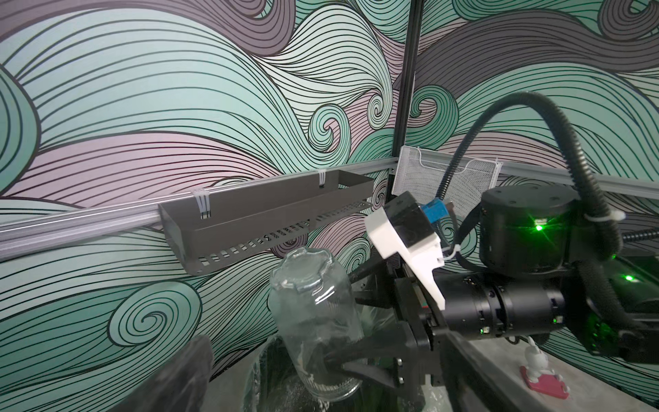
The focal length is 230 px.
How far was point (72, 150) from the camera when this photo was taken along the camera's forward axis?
0.295 meters

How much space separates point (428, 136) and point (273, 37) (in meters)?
0.549

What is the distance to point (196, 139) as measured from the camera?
1.277 feet

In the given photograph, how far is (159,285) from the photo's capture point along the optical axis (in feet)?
1.359

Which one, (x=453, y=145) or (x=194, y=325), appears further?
(x=453, y=145)

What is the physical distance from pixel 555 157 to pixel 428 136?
31.7 centimetres

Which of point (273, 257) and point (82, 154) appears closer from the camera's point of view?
point (82, 154)

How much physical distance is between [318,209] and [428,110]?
0.562m

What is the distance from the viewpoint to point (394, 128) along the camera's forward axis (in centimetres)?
79.9

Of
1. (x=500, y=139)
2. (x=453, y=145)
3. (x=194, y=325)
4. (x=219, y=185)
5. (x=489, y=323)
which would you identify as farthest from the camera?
(x=453, y=145)

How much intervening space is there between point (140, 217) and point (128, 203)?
26 mm

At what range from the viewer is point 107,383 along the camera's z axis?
15.61 inches

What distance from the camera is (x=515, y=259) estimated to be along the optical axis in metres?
0.184

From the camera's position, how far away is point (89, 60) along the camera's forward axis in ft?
0.933

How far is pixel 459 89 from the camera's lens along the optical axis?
674mm

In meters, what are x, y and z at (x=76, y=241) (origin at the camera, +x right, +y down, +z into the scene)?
(-0.347, 0.041, 0.321)

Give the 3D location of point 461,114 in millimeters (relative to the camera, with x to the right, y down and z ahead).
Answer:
(404, -265, 683)

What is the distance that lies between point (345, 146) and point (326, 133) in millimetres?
82

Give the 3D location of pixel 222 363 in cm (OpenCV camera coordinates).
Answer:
(-24.6, 34.3, 55.1)

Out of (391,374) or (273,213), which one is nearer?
(391,374)

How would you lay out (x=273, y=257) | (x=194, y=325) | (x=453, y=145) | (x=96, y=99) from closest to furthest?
(x=96, y=99) < (x=194, y=325) < (x=273, y=257) < (x=453, y=145)

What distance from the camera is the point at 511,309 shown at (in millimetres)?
192

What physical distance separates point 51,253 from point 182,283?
0.585ft
